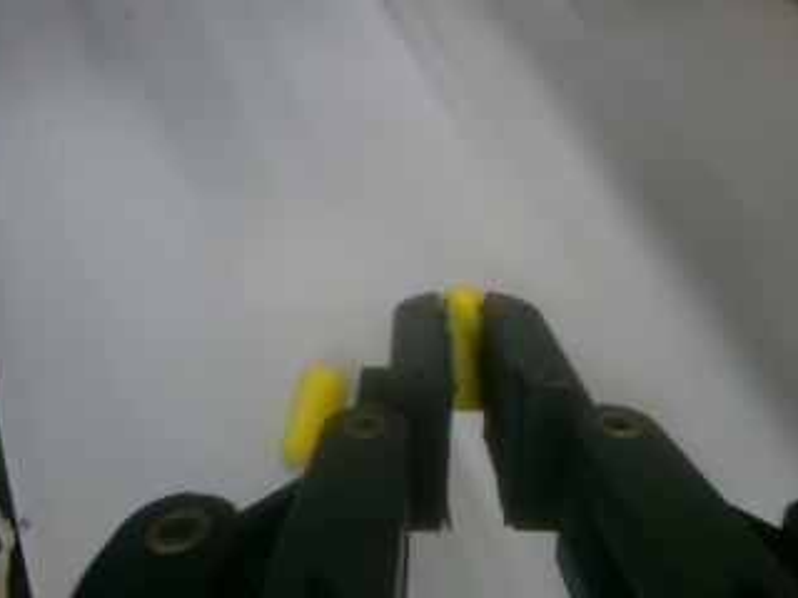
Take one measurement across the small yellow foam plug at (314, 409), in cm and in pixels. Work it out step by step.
Physical span ≈ 2.4 cm
Edge pixels: (296, 464), (328, 369)
Span in pixels = √((328 − 296)² + (464 − 369)²) = 100 px
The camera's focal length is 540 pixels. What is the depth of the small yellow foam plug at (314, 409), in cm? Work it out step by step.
Depth = focal length × physical span ÷ span in pixels = 540 × 2.4 ÷ 100 = 13.0 cm
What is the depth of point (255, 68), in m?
0.182
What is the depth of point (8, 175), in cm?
17.2
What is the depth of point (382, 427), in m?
0.070
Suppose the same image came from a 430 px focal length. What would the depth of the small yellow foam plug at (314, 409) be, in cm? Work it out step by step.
Depth = focal length × physical span ÷ span in pixels = 430 × 2.4 ÷ 100 = 10.3 cm
